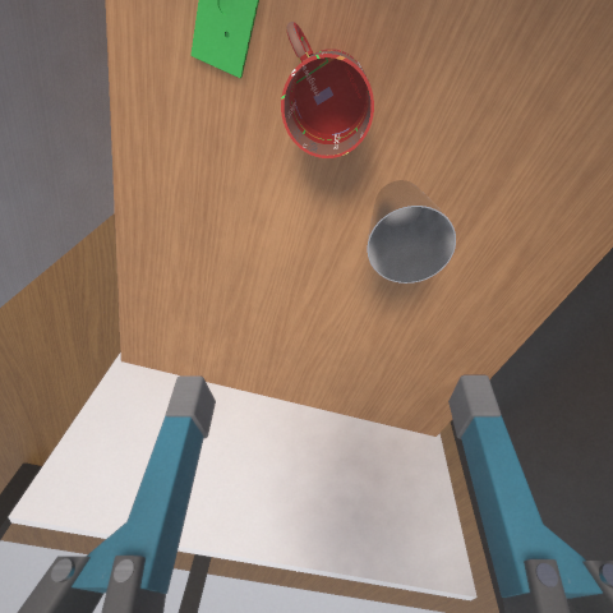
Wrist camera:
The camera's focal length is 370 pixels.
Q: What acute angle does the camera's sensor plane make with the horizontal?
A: ~38 degrees
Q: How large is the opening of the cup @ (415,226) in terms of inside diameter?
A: ~9 centimeters
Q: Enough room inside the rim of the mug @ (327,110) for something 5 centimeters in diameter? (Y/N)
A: Y
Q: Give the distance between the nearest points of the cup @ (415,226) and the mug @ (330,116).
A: ~7 centimeters
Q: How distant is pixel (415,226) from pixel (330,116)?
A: ~17 centimeters
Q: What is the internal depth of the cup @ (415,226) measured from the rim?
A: ~11 centimeters
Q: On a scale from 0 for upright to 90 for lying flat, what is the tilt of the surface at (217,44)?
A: ~90 degrees
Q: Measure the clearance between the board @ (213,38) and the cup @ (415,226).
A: ~21 centimeters
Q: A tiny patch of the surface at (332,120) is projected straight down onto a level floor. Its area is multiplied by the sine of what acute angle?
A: ~90 degrees
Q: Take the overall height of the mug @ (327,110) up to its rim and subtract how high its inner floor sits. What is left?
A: ~8 centimeters
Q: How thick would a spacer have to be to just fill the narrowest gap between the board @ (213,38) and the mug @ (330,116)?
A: ~5 centimeters
